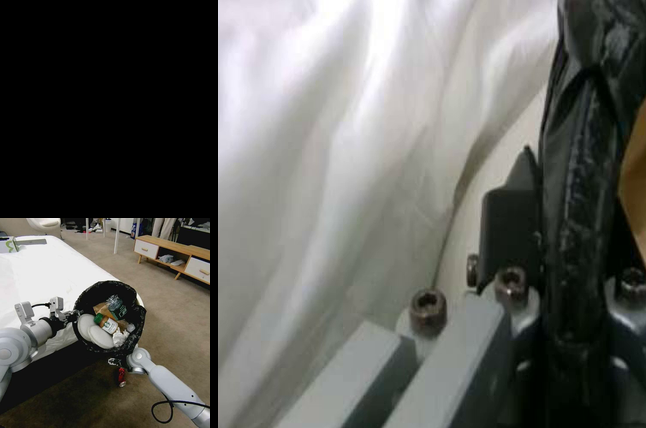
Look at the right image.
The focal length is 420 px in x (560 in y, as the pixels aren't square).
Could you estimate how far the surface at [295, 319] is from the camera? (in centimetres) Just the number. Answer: 17.7
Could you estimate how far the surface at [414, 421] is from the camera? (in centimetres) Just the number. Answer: 6.7
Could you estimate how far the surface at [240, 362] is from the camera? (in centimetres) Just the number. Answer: 16.1
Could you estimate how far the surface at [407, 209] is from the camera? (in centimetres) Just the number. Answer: 22.9
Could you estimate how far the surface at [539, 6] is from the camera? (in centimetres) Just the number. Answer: 33.3
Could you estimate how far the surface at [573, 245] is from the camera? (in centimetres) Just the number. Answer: 9.2
